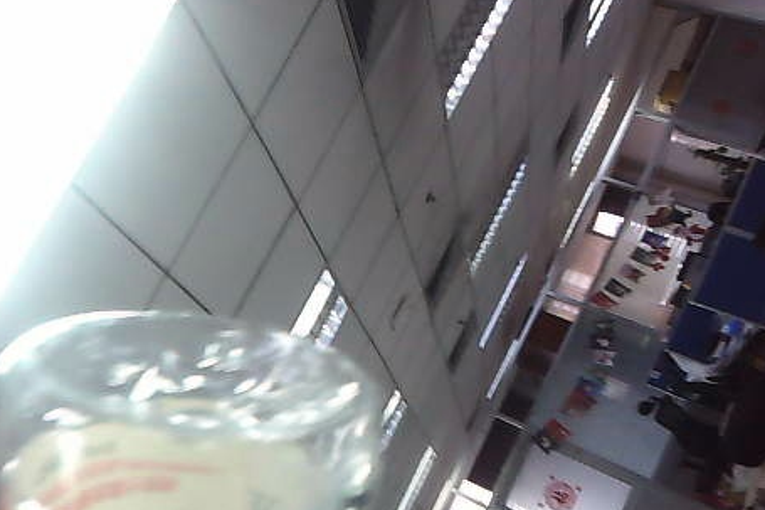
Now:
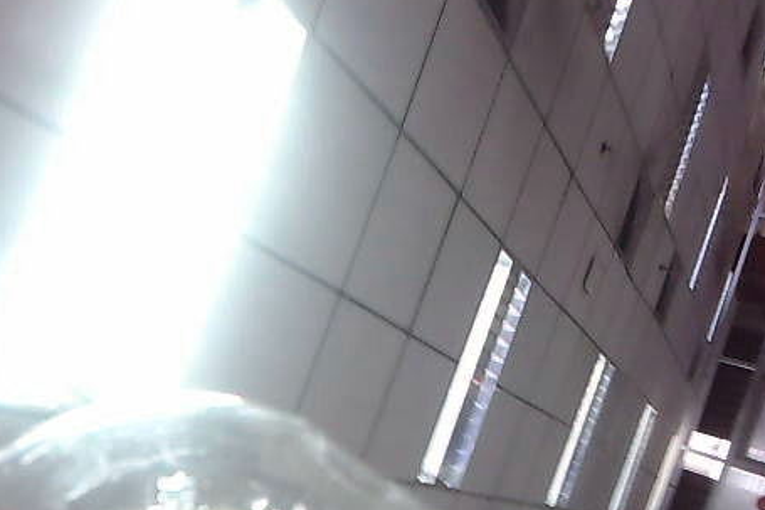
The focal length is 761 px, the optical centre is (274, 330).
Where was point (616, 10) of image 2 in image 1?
[460, 73]
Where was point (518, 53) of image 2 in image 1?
[371, 85]
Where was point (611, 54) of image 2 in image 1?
[449, 112]
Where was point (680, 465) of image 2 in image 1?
[448, 509]
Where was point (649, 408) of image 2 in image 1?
[430, 450]
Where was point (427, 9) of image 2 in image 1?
[296, 14]
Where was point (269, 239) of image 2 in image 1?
[99, 197]
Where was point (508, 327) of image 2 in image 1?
[320, 346]
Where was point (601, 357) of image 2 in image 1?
[396, 393]
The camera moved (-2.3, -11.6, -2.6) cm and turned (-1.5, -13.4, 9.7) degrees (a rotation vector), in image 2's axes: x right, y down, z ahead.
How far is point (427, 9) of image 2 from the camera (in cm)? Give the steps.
In image 1: (296, 14)
Lens distortion: small
Without the rotation = (296, 14) rotated by (1.5, 13.4, -9.7) degrees = (421, -33)
Shift in y = -33 − 9 = -42 px
Pixels from centre = -33 − 330 = -363 px
Depth = (focal length × move down − pixels from centre × move ahead) ÷ shift = (761 × (-11.6) − (-363) × (-2.6)) ÷ (-42) = (-8827.6 − 943.8) ÷ (-42) = -9771.4 ÷ (-42) = 232.7 cm
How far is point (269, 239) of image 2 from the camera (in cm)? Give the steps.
In image 1: (99, 197)
Lens distortion: small
Without the rotation = (99, 197) rotated by (1.5, 13.4, -9.7) degrees = (258, 196)
Shift in y = 196 − 239 = -43 px
Pixels from centre = 196 − 330 = -134 px
Depth = (focal length × move down − pixels from centre × move ahead) ÷ shift = (761 × (-11.6) − (-134) × (-2.6)) ÷ (-43) = (-8827.6 − 348.4) ÷ (-43) = -9176 ÷ (-43) = 213.4 cm
